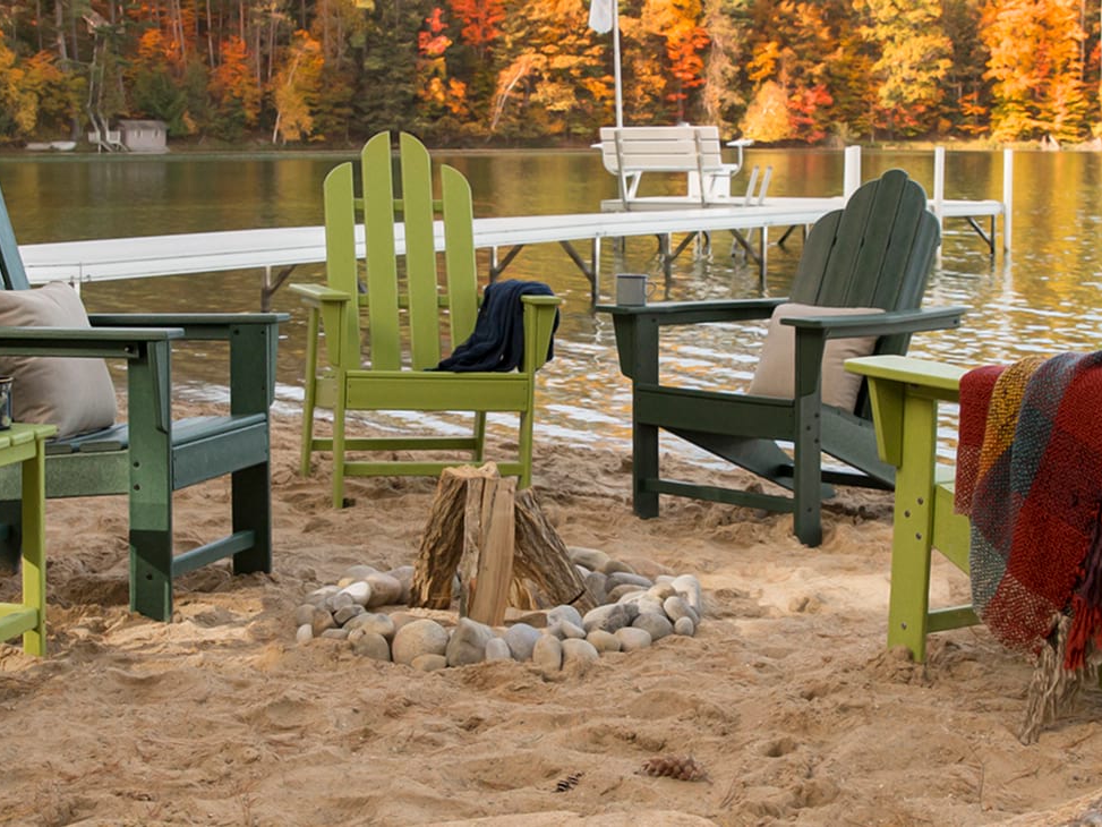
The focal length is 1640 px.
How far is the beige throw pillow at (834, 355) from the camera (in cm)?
411.7
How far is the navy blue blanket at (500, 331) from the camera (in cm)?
425.4
